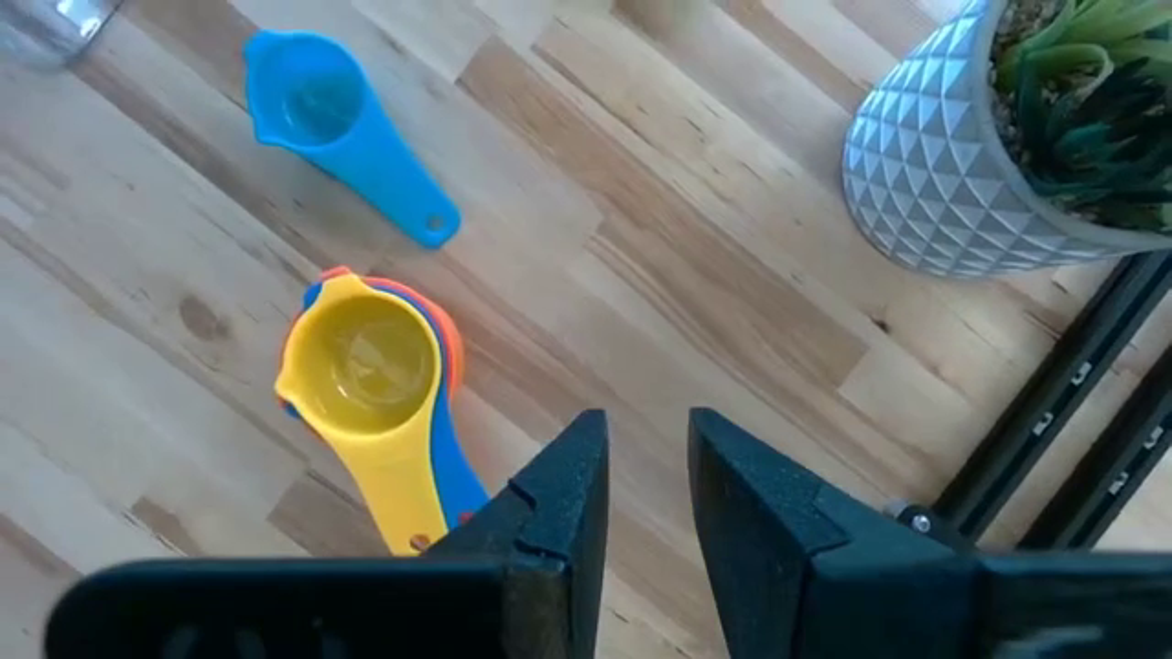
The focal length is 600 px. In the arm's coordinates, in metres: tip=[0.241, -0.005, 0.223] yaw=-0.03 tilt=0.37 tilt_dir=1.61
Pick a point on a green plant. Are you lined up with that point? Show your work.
Green plant: at (1081, 132)
Going straight down, the gripper lands at: (626, 369)
Gap right in the image ~ 0.161 m
Gap up in the image ~ 0.094 m
Image right, in the arm's axes = (cos(yaw), sin(yaw)) = (cos(-0.03), sin(-0.03)) = (1.000, -0.030)
Image up, in the arm's axes = (-sin(yaw), cos(yaw)) = (0.030, 1.000)
Move = gap right * image right + gap up * image up = 0.161 * (1.000, -0.030) + 0.094 * (0.030, 1.000) = (0.164, 0.089) m
New position = tip + move = (0.241, -0.005) + (0.164, 0.089) = (0.405, 0.084) m
Distance to move = sqrt(0.164**2 + 0.089**2) = 0.187 m
Lined up (within 0.02 m)? 0.187 >= 0.02, so no
